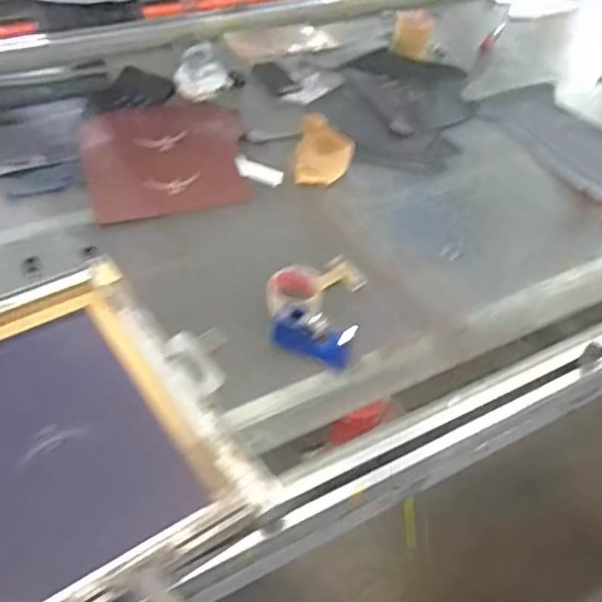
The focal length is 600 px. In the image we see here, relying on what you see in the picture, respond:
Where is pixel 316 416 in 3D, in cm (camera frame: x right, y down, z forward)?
(2.4, 17.4, 88.5)

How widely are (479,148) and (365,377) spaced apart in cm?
70.1

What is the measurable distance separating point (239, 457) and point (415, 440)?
0.244m

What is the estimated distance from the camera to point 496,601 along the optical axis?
1.384m

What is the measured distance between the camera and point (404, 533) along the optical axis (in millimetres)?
1500

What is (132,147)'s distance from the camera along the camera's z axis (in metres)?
1.290

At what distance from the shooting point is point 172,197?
47.68 inches

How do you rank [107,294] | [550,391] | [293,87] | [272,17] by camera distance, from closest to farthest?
1. [550,391]
2. [107,294]
3. [293,87]
4. [272,17]

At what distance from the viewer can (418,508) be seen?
1.548 metres

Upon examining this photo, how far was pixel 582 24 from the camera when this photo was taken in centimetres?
179.3

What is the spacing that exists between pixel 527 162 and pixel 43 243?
1.016 meters

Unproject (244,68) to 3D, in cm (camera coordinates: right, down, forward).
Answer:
(-13.4, -55.6, 148.7)

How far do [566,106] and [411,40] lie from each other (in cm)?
41.5

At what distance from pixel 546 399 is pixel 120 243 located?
79.2 centimetres

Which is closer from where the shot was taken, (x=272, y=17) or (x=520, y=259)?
(x=520, y=259)

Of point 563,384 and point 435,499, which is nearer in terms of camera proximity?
point 563,384

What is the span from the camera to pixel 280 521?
726 millimetres

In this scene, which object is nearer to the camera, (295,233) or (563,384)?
(563,384)

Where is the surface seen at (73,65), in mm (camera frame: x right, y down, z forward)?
(-541, -558, 1481)

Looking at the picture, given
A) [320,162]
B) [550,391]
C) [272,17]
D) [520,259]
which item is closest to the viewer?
[550,391]

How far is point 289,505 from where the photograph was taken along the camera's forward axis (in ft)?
2.398

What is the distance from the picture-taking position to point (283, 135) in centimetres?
136.8

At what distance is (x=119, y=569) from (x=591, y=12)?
79.16 inches
